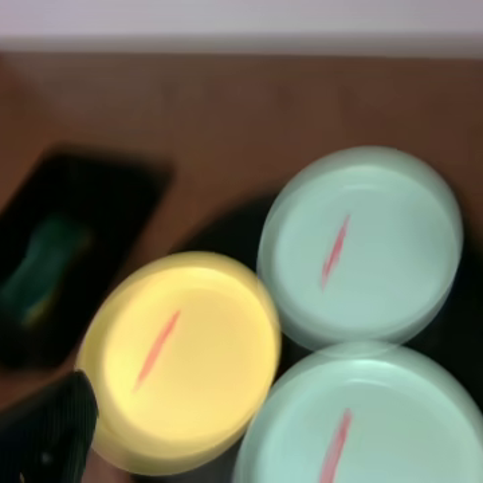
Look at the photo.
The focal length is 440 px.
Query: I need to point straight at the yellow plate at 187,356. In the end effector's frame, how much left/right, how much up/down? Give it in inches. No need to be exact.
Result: 4 inches to the left, then 8 inches down.
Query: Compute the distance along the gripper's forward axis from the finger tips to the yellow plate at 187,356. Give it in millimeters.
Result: ~255 millimeters.
